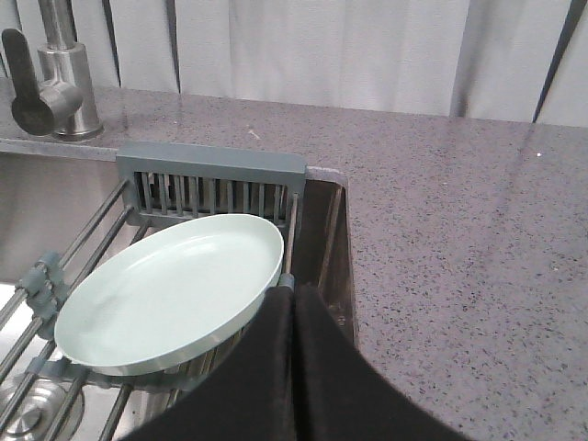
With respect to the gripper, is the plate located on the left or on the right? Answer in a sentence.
For the plate, it's left.

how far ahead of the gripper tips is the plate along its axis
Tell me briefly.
Something like 0.227 m.

